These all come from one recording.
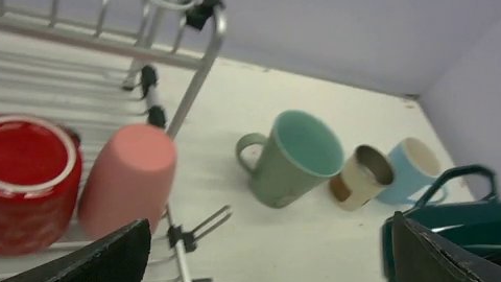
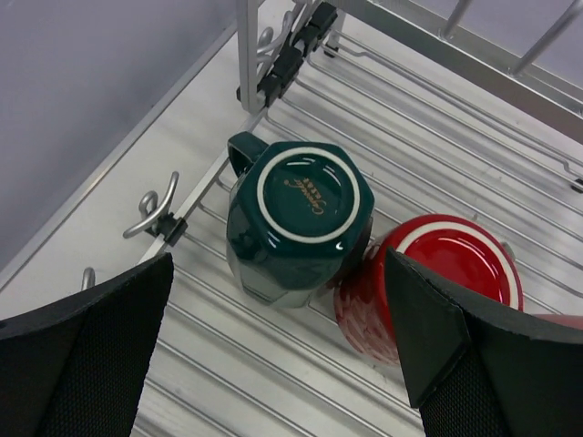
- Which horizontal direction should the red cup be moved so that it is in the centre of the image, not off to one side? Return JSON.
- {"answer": "left"}
